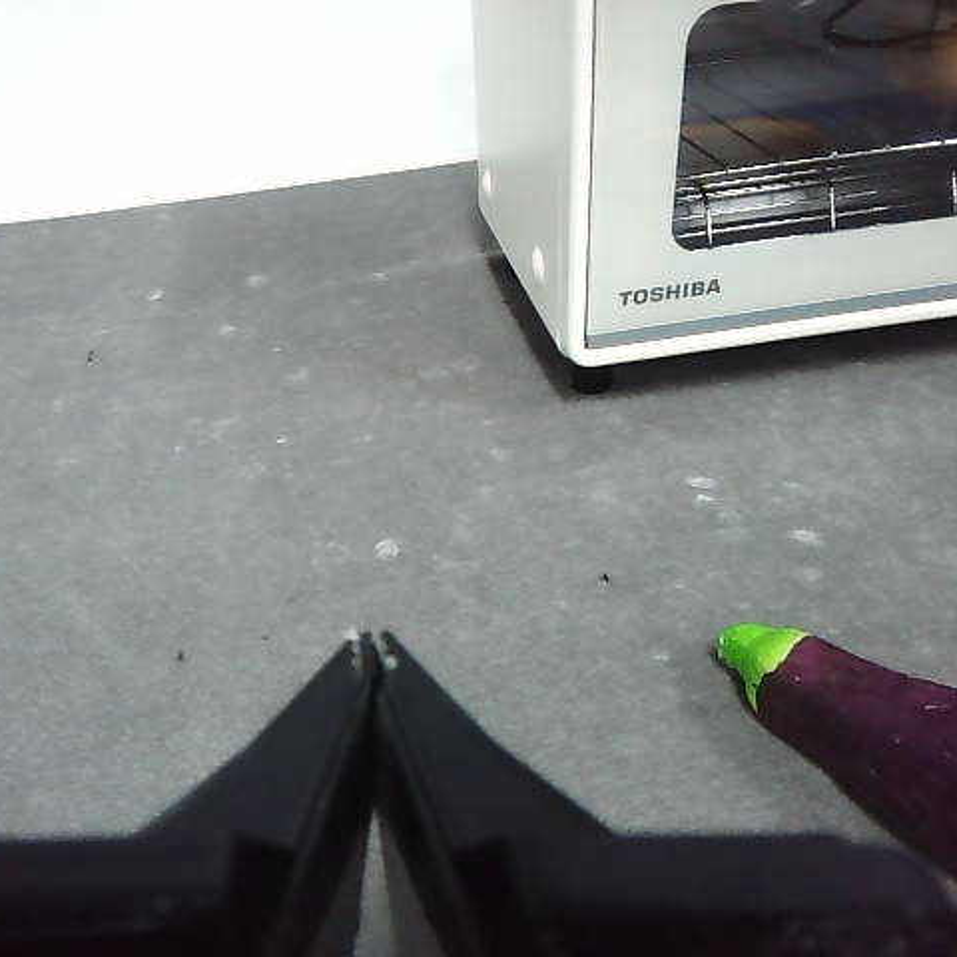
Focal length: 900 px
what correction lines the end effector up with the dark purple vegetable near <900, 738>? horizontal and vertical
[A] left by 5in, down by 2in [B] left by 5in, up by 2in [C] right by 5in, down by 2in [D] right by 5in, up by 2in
C

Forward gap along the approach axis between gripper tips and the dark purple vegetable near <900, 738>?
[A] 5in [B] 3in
B

